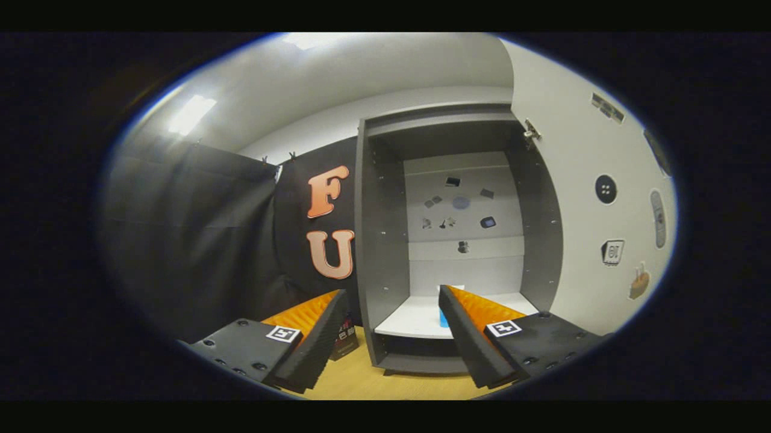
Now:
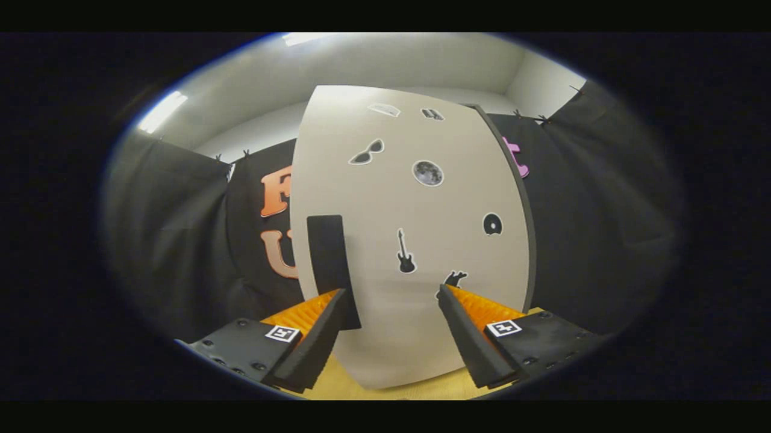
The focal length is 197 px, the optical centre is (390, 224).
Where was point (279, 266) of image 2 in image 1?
[322, 266]
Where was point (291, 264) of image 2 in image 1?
[334, 265]
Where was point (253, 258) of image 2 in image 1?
[298, 257]
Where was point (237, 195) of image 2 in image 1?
[285, 196]
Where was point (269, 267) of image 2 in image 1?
[312, 266]
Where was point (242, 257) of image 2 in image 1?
[286, 256]
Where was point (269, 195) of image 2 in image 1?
[316, 196]
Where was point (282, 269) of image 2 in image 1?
[324, 269]
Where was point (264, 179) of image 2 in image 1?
[311, 181]
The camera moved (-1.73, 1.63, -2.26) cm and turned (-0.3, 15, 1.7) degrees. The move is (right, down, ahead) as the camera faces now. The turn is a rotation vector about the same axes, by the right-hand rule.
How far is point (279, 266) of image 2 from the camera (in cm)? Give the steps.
Same point in image 1: (322, 266)
Lens distortion: too large to triangulate
Estimated depth ≈ 79.9 cm
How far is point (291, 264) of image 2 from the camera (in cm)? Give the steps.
Same point in image 1: (334, 265)
Lens distortion: too large to triangulate
Estimated depth ≈ 79.0 cm
